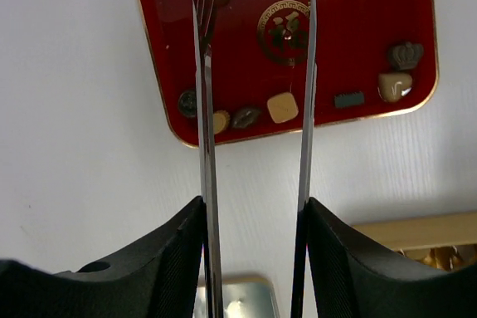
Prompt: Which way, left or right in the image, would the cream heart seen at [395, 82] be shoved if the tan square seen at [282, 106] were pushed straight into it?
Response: Right.

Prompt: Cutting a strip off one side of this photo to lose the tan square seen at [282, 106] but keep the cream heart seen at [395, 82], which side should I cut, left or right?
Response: Left.

